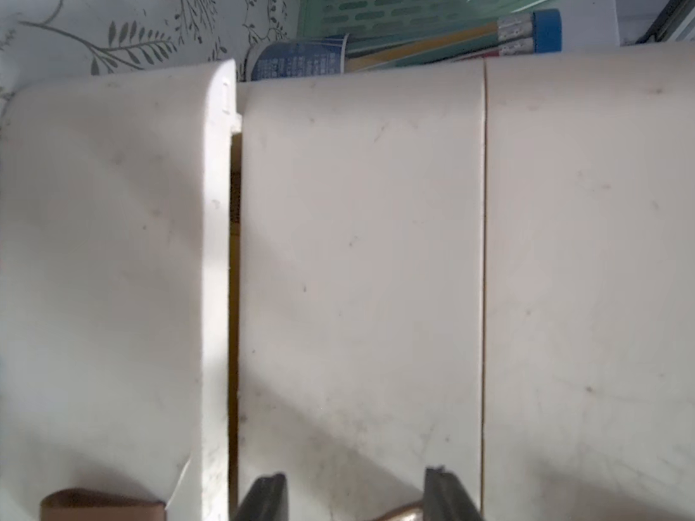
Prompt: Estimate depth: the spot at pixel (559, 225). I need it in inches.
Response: 4.5

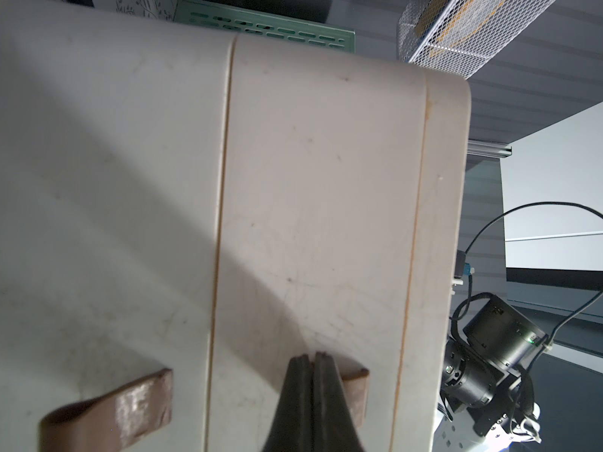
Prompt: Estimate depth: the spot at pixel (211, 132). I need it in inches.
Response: 3.5

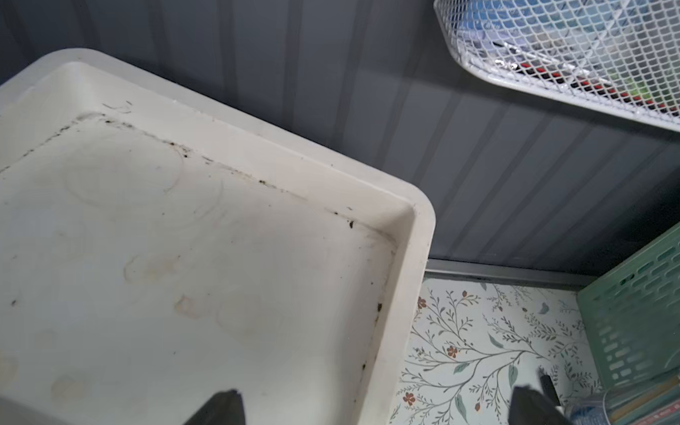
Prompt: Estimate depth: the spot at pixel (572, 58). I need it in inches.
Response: 7.7

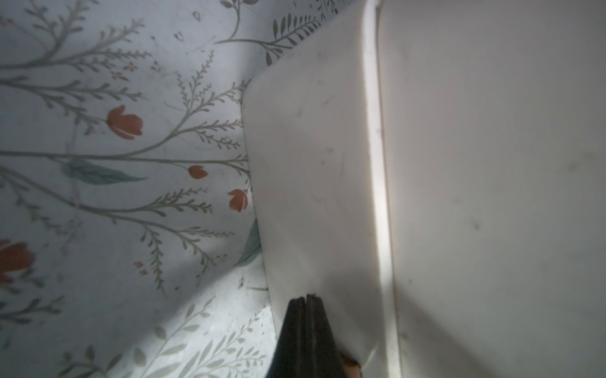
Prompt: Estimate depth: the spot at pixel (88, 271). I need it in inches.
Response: 3.0

